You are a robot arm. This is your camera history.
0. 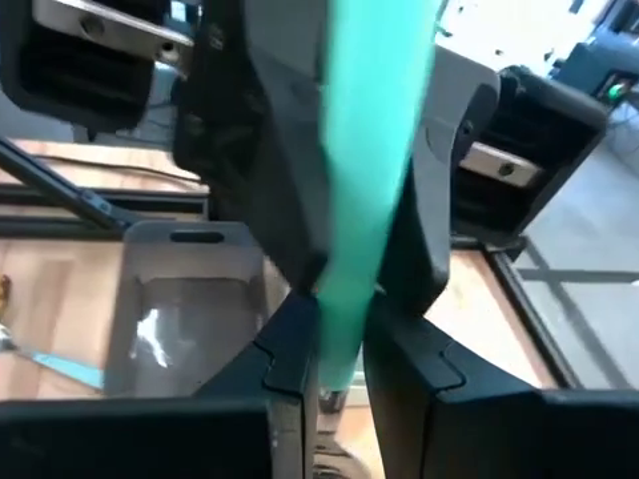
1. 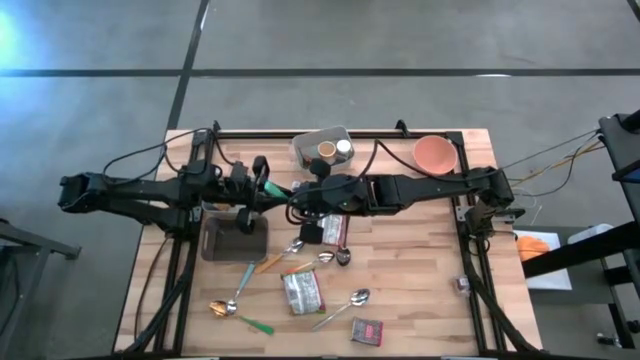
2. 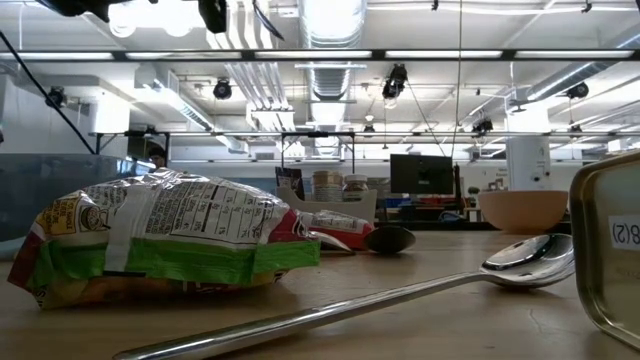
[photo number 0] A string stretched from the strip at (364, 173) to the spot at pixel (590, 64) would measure 3642 mm.
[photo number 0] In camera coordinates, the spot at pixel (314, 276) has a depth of 79 mm.
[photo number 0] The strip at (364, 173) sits 82 mm from the camera.
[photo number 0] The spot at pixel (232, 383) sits 62 mm from the camera.
